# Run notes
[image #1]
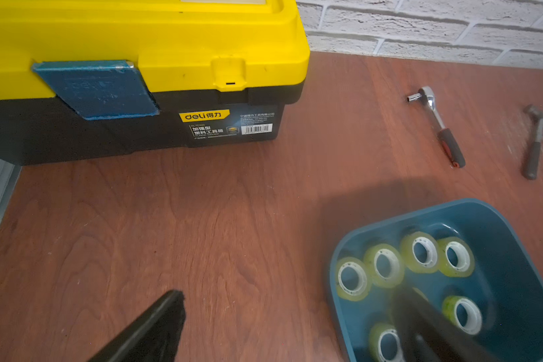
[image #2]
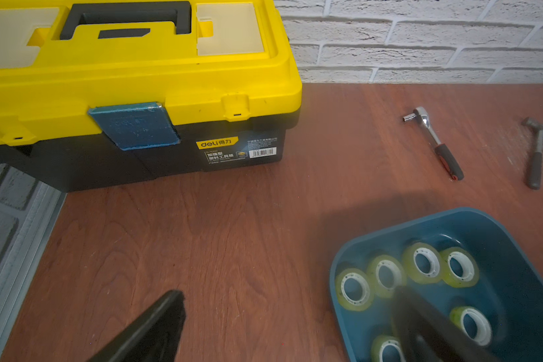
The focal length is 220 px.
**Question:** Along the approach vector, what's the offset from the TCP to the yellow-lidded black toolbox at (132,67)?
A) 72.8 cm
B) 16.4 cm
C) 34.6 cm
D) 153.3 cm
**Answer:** B) 16.4 cm

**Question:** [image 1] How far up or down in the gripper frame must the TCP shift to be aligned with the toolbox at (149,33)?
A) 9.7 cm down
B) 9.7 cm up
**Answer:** B) 9.7 cm up

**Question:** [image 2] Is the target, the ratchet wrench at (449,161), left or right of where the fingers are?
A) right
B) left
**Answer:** A) right

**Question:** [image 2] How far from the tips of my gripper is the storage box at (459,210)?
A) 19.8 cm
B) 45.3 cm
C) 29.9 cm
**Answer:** C) 29.9 cm

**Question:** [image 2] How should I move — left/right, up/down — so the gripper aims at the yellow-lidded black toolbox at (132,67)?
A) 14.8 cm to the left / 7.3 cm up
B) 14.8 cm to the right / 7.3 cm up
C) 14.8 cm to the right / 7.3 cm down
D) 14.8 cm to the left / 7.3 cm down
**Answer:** A) 14.8 cm to the left / 7.3 cm up

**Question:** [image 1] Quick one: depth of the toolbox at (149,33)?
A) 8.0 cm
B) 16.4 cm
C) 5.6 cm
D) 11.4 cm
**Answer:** B) 16.4 cm

